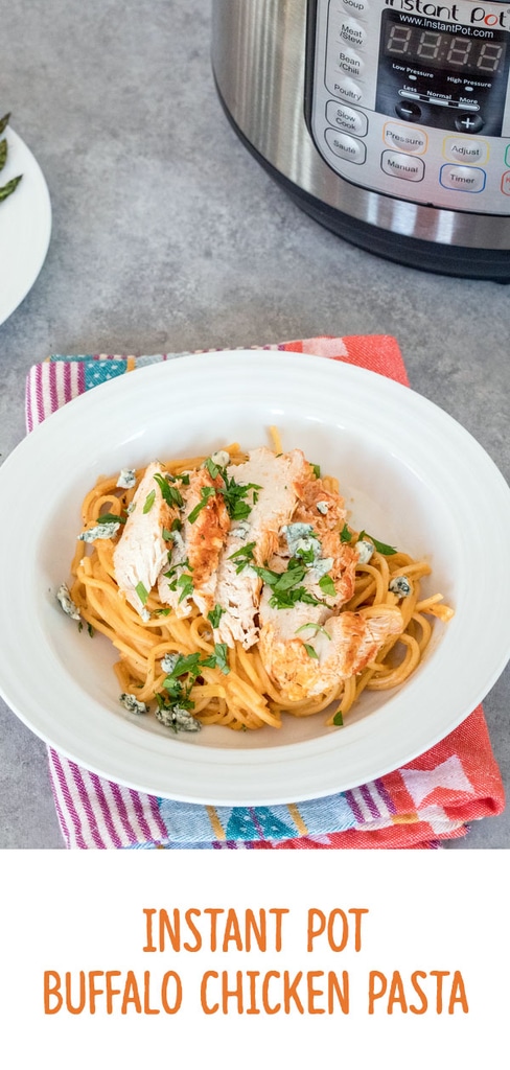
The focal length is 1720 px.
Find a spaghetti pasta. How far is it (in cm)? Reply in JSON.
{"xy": [242, 667], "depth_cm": 86.2}
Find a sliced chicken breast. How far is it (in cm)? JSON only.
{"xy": [257, 536], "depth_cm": 86.9}
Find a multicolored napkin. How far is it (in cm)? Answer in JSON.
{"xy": [308, 822], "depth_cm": 85.5}
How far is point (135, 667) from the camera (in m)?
0.876
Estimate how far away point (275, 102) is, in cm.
103.5
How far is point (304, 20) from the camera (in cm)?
97.2
